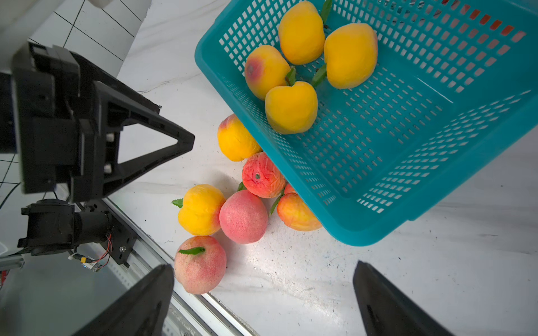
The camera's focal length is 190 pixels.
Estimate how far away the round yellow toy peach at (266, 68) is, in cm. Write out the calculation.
Physical size ≈ 6.8 cm
Edges: (246, 83), (283, 57)
Apparent size = √((283 − 246)² + (83 − 57)²) = 45 px
Depth = focal length × physical size / apparent size = 190 × 6.8 / 45 = 28.7 cm
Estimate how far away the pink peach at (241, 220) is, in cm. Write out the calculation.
Physical size ≈ 6.8 cm
Edges: (230, 238), (258, 198)
Apparent size = √((258 − 230)² + (238 − 198)²) = 49 px
Depth = focal length × physical size / apparent size = 190 × 6.8 / 49 = 26.4 cm
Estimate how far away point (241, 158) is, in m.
0.311
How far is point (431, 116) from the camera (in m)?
0.263
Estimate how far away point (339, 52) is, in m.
0.258
